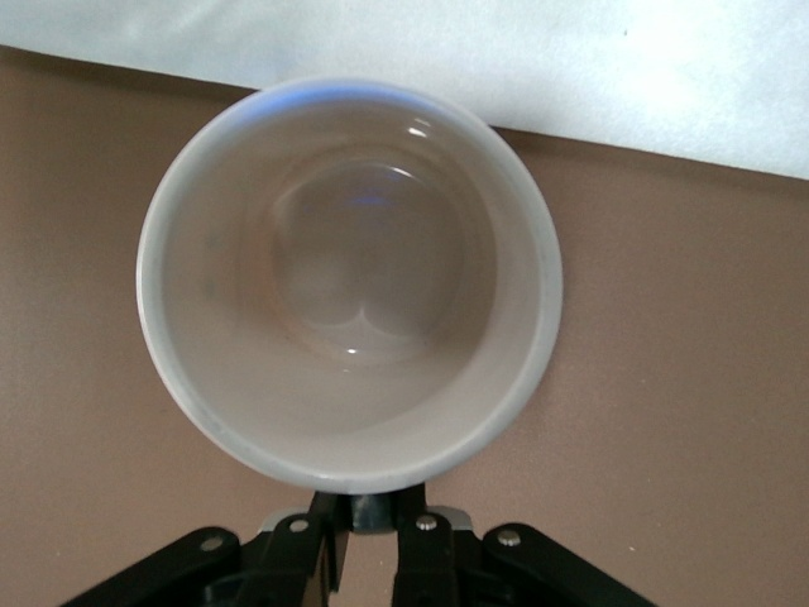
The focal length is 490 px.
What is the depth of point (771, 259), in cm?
18.1
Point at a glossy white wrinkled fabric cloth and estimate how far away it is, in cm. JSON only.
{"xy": [700, 81], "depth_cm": 17.7}
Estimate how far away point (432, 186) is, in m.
0.176
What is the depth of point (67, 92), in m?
0.205
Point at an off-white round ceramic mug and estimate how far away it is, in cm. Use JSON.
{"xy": [349, 266], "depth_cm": 18.3}
